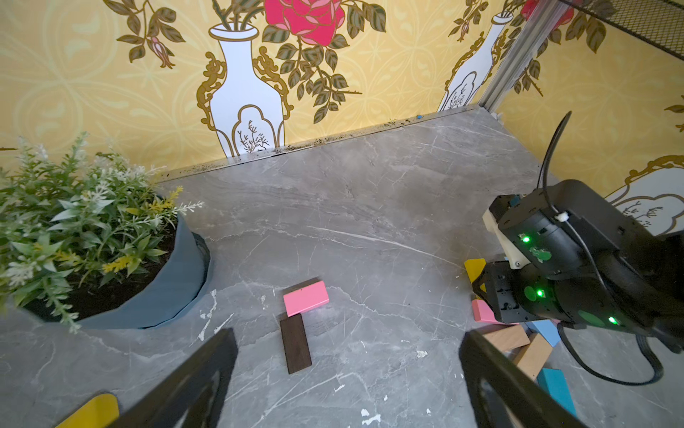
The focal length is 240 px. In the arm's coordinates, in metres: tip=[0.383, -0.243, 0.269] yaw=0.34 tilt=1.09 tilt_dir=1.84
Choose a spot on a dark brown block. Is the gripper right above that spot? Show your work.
Dark brown block: pixel (295, 348)
Spot straight below the gripper: (318, 372)
Error right in the image ≈ -0.031 m
Error up in the image ≈ 0.024 m
Image right, in the arm's axes = (cos(yaw), sin(yaw)) = (cos(0.34), sin(0.34)) = (0.943, 0.333)
Image up, in the arm's axes = (-sin(yaw), cos(yaw)) = (-0.333, 0.943)
Move = error right * image right + error up * image up = -0.031 * (0.943, 0.333) + 0.024 * (-0.333, 0.943) = (-0.037, 0.012) m
Target = tip + move = (0.383, -0.243) + (-0.037, 0.012) = (0.346, -0.231) m
Distance to move = sqrt((-0.037)^2 + 0.012^2) = 0.039 m
Lined up (within 0.02 m)? 0.039 >= 0.02, so no
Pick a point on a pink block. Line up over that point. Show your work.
Pink block: pixel (305, 297)
Spot straight below the gripper: (318, 372)
Error right in the image ≈ -0.023 m
Error up in the image ≈ 0.083 m
Image right, in the arm's axes = (cos(yaw), sin(yaw)) = (cos(0.34), sin(0.34)) = (0.943, 0.333)
Image up, in the arm's axes = (-sin(yaw), cos(yaw)) = (-0.333, 0.943)
Move = error right * image right + error up * image up = -0.023 * (0.943, 0.333) + 0.083 * (-0.333, 0.943) = (-0.049, 0.071) m
Target = tip + move = (0.383, -0.243) + (-0.049, 0.071) = (0.334, -0.172) m
Distance to move = sqrt((-0.049)^2 + 0.071^2) = 0.086 m
Lined up already (within 0.02 m)? 0.086 >= 0.02, so no
